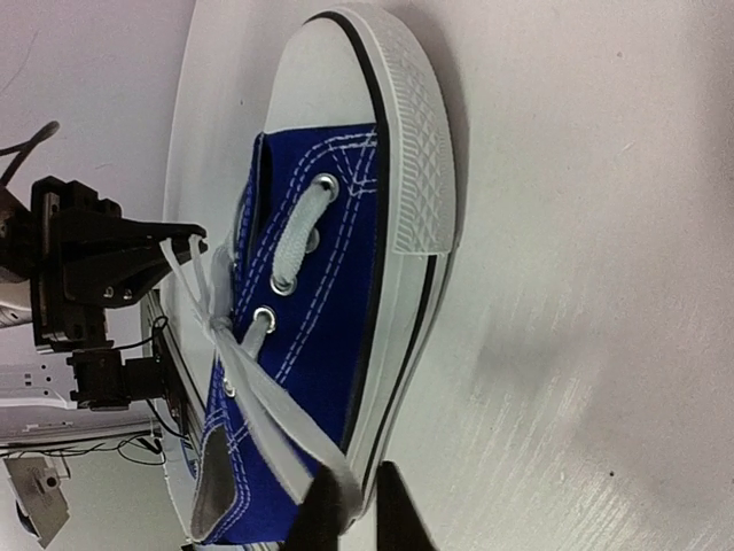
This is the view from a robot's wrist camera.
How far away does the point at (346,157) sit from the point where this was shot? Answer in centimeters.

11.7 cm

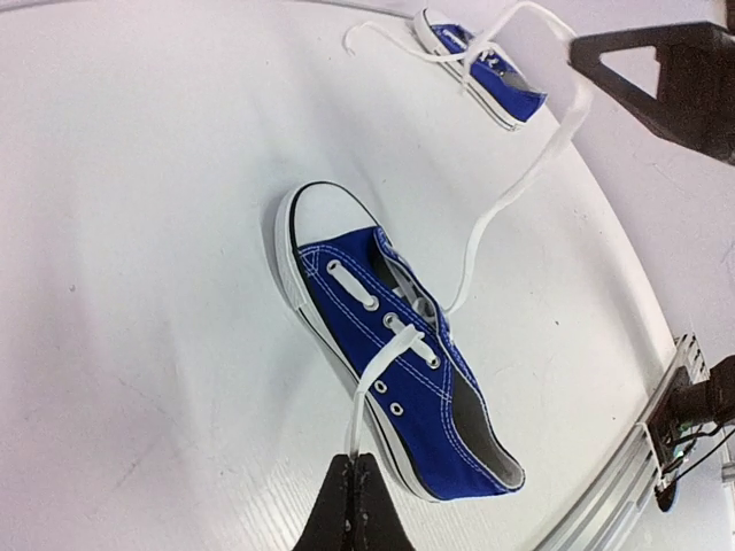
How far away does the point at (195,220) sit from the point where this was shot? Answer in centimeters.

26.7 cm

